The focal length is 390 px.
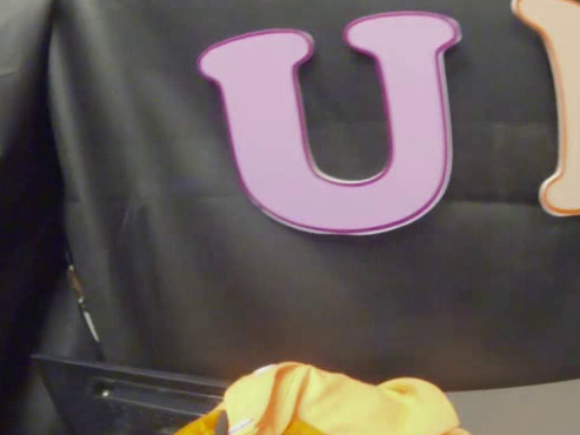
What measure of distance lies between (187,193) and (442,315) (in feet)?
1.285

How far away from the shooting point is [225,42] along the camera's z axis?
43.7cm

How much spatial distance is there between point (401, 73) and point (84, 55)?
1.371 feet

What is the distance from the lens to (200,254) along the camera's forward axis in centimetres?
53.6

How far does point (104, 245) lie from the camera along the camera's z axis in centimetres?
48.6

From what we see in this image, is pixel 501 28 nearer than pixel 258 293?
Yes

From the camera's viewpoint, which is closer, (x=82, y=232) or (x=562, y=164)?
(x=562, y=164)

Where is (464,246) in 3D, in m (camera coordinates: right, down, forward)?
(0.209, 0.034, 0.429)

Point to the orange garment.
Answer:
[370,420]

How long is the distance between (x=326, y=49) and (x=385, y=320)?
39.3 centimetres

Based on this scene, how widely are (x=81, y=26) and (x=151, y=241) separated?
390 mm

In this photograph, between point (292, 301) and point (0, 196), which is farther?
point (292, 301)

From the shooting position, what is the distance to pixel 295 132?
45.3 cm

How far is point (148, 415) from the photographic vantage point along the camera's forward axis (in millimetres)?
307

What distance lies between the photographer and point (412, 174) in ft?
1.387

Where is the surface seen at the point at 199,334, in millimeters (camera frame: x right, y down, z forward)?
(-138, 205, 553)

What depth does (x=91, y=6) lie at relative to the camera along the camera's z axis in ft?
1.402

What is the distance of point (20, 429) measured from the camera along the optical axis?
0.373 meters
